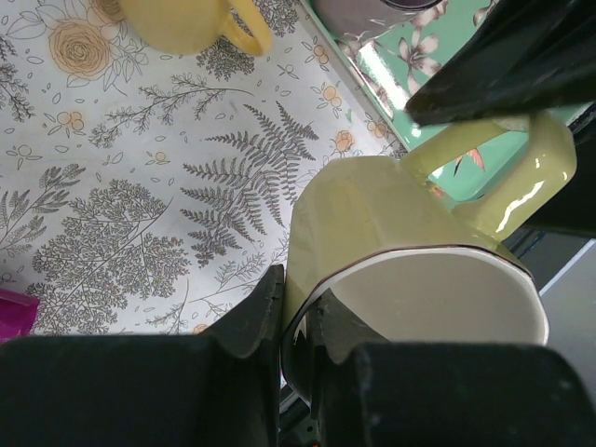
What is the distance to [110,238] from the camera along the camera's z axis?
293 mm

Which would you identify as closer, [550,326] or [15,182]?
[15,182]

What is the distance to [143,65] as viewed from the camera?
27.8 cm

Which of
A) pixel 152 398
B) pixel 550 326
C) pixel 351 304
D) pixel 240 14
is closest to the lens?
pixel 152 398

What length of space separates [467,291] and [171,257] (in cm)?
24.7

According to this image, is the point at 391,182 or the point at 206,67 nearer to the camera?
the point at 391,182

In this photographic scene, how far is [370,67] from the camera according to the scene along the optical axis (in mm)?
326

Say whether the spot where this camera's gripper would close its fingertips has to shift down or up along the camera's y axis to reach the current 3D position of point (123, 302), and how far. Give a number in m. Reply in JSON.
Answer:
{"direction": "down", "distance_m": 0.044}

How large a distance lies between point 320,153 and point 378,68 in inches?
3.68

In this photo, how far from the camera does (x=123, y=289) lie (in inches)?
11.92

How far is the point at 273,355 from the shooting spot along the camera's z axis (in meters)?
0.09

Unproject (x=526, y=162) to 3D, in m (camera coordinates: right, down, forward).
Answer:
(0.061, -0.017, 0.097)

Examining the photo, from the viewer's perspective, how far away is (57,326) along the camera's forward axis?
29.3 cm

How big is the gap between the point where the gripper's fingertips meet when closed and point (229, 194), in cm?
18.2

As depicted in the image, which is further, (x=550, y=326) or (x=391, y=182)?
(x=550, y=326)

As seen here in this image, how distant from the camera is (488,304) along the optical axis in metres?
0.12

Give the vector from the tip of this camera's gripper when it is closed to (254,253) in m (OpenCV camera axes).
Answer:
(-0.039, 0.005, 0.181)

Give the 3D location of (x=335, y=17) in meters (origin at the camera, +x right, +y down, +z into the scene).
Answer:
(0.029, -0.165, 0.283)

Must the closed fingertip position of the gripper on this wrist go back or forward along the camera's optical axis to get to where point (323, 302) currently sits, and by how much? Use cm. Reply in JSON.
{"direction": "back", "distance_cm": 4.8}

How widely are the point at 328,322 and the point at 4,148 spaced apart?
29.3 centimetres

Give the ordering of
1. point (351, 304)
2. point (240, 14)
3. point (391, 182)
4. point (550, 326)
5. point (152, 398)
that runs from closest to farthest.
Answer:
point (152, 398) → point (391, 182) → point (351, 304) → point (240, 14) → point (550, 326)

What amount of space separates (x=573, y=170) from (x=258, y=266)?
0.877 feet

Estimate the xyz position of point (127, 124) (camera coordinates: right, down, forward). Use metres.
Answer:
(-0.135, -0.080, 0.282)

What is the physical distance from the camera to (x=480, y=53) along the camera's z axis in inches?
4.30

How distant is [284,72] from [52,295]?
0.868 feet

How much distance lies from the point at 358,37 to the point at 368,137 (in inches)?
3.38

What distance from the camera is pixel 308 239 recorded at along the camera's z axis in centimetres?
11.8
